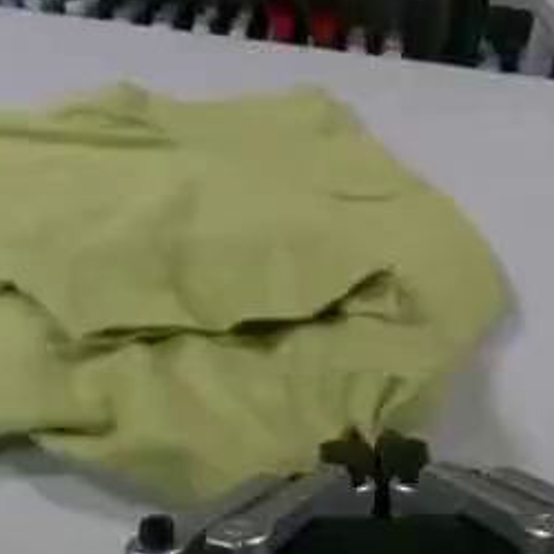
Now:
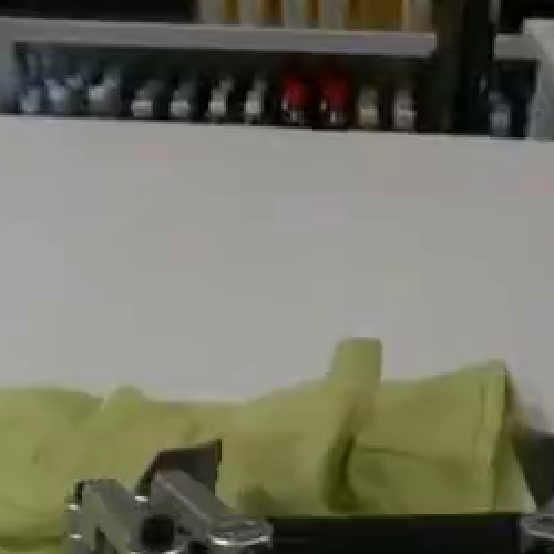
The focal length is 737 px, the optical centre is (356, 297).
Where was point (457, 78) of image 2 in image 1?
[449, 25]
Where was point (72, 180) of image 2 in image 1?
[46, 74]
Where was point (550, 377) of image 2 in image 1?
[547, 302]
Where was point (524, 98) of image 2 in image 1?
[515, 50]
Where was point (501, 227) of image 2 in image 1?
[498, 156]
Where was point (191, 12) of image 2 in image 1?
out of view
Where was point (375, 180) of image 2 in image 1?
[369, 101]
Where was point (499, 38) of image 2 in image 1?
out of view
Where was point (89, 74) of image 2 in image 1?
out of view
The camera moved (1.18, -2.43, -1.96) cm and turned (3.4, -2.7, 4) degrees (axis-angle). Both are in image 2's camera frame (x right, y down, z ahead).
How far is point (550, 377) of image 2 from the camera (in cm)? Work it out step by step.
Same point in image 1: (547, 302)
Lens distortion: small
Corrected for the turn = (547, 302) rotated by (-3.4, 2.7, -4) degrees = (586, 331)
Parallax in y = 331 − 377 = -46 px
Pixels from centre = 331 − 297 = 34 px
Depth = (focal length × move down − pixels from centre × move ahead) ÷ parallax = (737 × (-2.43) − 34 × (-1.96)) ÷ (-46) = (-1790.91 − (-66.64)) ÷ (-46) = -1724.27 ÷ (-46) = 37.5 cm
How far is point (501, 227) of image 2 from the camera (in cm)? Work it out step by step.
Same point in image 1: (498, 156)
Lens distortion: small
Corrected for the turn = (498, 156) rotated by (-3.4, 2.7, -4) degrees = (524, 189)
Parallax in y = 189 − 227 = -38 px
Pixels from centre = 189 − 297 = -108 px
Depth = (focal length × move down − pixels from centre × move ahead) ÷ parallax = (737 × (-2.43) − (-108) × (-1.96)) ÷ (-38) = (-1790.91 − 211.68) ÷ (-38) = -2002.59 ÷ (-38) = 52.7 cm
